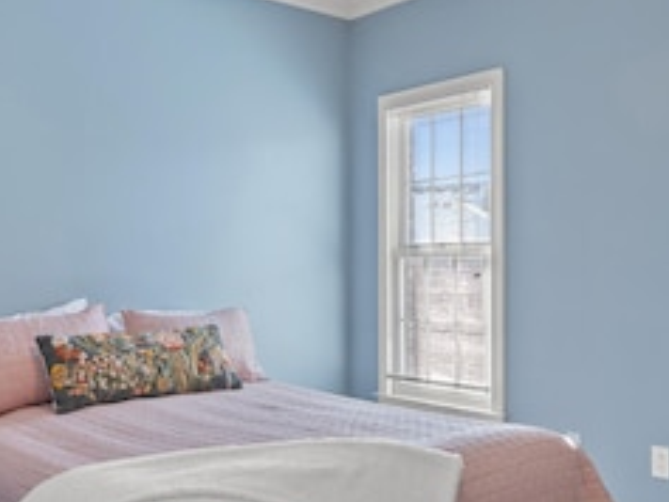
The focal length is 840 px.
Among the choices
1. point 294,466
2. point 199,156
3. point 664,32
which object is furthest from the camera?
point 199,156

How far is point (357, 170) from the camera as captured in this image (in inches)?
187

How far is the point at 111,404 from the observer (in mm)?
3105

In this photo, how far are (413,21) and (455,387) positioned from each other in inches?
76.0

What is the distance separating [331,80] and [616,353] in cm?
222

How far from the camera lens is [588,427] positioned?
359 cm

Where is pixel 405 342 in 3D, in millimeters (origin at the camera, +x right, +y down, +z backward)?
(385, 504, -4524)

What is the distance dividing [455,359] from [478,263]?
0.51 metres

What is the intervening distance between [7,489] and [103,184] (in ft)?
5.93

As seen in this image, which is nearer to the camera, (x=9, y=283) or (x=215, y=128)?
(x=9, y=283)

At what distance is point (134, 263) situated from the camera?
3917 mm

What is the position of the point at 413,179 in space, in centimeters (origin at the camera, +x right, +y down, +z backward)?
(43, -38, -455)

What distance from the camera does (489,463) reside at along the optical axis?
230 centimetres

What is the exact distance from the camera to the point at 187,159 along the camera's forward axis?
4116 millimetres

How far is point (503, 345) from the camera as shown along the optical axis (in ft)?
12.9

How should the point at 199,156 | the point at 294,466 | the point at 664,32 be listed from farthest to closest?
the point at 199,156, the point at 664,32, the point at 294,466

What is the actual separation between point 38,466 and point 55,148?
1.78 m

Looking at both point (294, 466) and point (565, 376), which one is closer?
point (294, 466)

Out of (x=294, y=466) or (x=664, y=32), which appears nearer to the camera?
(x=294, y=466)

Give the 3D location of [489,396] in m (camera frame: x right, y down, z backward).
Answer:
(0.75, 0.70, -4.01)

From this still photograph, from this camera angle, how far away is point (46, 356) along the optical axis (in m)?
3.14

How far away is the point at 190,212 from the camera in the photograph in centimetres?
412

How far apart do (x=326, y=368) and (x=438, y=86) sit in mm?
1640
